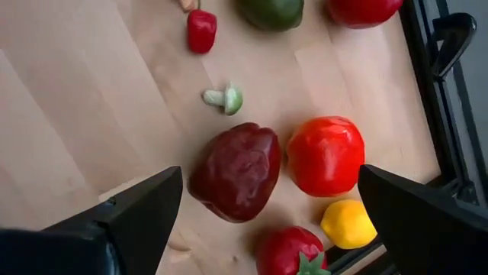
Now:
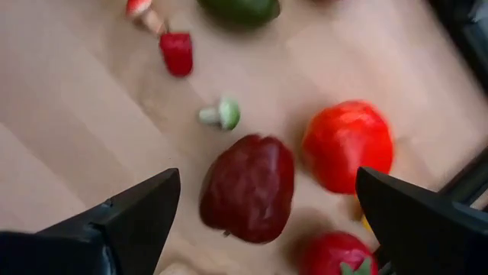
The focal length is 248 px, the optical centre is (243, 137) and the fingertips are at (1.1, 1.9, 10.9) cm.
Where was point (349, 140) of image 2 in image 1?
[332, 149]
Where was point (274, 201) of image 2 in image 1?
[260, 185]
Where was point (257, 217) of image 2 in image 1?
[245, 194]
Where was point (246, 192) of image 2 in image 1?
[240, 171]
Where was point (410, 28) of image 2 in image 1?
[394, 70]
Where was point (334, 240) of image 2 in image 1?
[296, 233]
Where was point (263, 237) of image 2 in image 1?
[244, 213]
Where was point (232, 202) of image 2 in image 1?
[225, 177]
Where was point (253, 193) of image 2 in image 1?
[246, 173]
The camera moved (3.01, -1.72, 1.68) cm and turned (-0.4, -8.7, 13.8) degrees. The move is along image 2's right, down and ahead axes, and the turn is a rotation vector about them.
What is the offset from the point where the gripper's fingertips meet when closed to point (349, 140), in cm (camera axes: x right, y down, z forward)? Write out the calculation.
Same point in image 1: (332, 149)
Lens distortion: small
Without the rotation = (332, 149) rotated by (0.4, 8.7, -13.8) degrees = (377, 120)
Parallax in x = 377 - 349 = 28 px
Pixels from centre = 377 - 243 = 134 px
Depth = (focal length · move right - pixels from centre · move ahead) / parallax = (248 · 3.01 - 134 · 1.68) / 28 = (746.48 - 225.12) / 28 = 521.36 / 28 = 18.6 cm
Right of the camera = (x - centre x) · depth / focal length = (349 - 243) · 18.6 / 248 = 8.0 cm
Down from the camera = (y - centre y) · depth / focal length = (140 - 137) · 18.6 / 248 = 0.2 cm
Offset = (right, down, depth) - fingertips = (8.0, 0.2, 18.6) - (1.1, 1.9, 10.9) = (6.9, -1.7, 7.7) cm
Would the fingertips close on that exact spot? no
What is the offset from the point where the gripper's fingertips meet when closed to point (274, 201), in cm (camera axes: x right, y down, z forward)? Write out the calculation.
Same point in image 1: (260, 185)
Lens distortion: small
Without the rotation = (260, 185) rotated by (0.4, 8.7, -13.8) degrees = (309, 174)
Parallax in x = 309 - 274 = 35 px
Pixels from centre = 309 - 243 = 66 px
Depth = (focal length · move right - pixels from centre · move ahead) / parallax = (248 · 3.01 - 66 · 1.68) / 35 = (746.48 - 110.88) / 35 = 635.6 / 35 = 18.2 cm
Right of the camera = (x - centre x) · depth / focal length = (274 - 243) · 18.2 / 248 = 2.3 cm
Down from the camera = (y - centre y) · depth / focal length = (201 - 137) · 18.2 / 248 = 4.7 cm
Offset = (right, down, depth) - fingertips = (2.3, 4.7, 18.2) - (1.1, 1.9, 10.9) = (1.2, 2.8, 7.3) cm
Would the fingertips close on that exact spot? no
